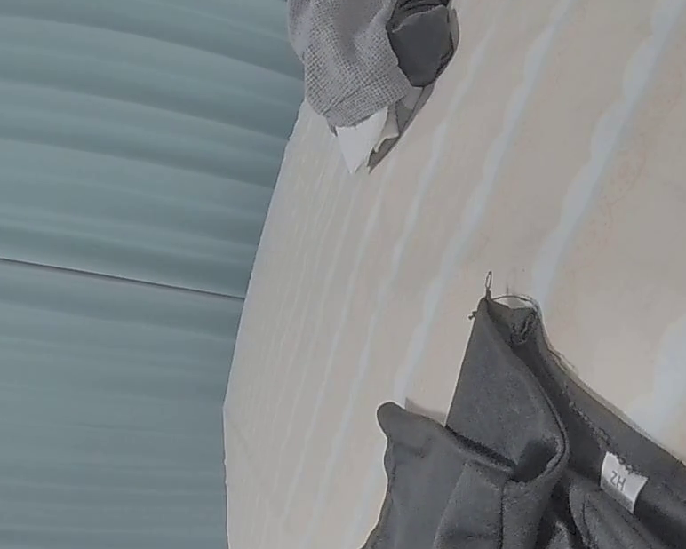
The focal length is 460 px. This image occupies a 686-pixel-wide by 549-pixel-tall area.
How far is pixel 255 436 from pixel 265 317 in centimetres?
23.8

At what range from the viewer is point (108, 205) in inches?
62.78

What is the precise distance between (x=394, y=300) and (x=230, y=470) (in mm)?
1068

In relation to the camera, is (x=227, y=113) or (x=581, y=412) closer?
(x=581, y=412)

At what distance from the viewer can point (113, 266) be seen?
1679mm

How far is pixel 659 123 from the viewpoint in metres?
0.136

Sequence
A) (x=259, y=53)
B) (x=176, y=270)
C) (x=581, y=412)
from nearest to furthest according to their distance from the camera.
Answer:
(x=581, y=412)
(x=259, y=53)
(x=176, y=270)

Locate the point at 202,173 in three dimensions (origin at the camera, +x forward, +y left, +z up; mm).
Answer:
(1609, 473, 336)

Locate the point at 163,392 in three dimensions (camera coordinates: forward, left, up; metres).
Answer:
(1.923, 0.764, -0.450)

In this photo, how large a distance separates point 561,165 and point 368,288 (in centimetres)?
21.6

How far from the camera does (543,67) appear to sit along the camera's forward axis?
0.216m

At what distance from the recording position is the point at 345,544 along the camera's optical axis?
1.077 ft

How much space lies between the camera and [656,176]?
132 mm

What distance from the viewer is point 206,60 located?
4.819 ft

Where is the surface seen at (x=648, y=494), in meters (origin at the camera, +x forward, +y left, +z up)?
(0.100, -0.084, -0.061)

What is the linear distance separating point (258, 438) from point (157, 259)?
1083 mm

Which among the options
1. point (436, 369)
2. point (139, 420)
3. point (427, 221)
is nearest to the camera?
point (436, 369)

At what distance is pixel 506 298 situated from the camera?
197mm

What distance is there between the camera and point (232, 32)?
1.444 meters

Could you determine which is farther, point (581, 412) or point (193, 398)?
point (193, 398)

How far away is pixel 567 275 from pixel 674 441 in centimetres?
7.9

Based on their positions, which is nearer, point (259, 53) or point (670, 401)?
point (670, 401)

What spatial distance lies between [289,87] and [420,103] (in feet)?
4.196
